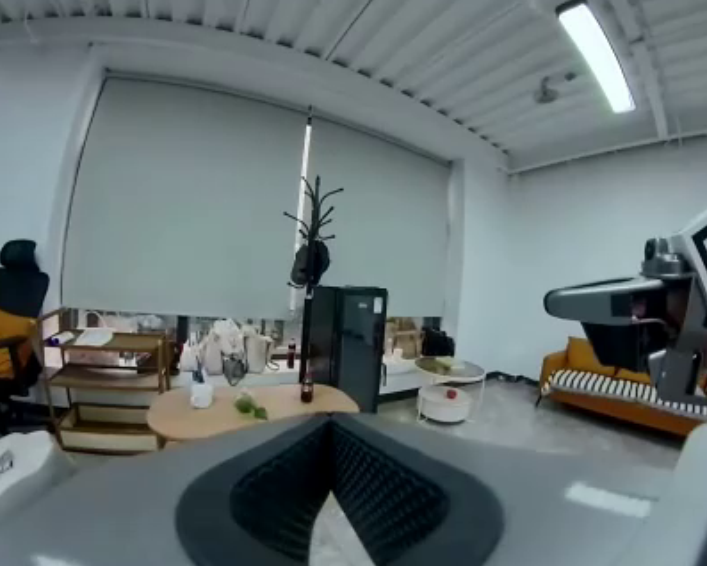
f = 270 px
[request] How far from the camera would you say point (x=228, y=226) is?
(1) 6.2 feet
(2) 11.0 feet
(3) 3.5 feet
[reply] (1)
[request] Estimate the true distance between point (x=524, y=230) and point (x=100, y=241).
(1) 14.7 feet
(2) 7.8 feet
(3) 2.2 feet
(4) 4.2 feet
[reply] (1)
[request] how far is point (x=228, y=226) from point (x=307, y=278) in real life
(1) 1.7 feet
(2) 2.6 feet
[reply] (2)
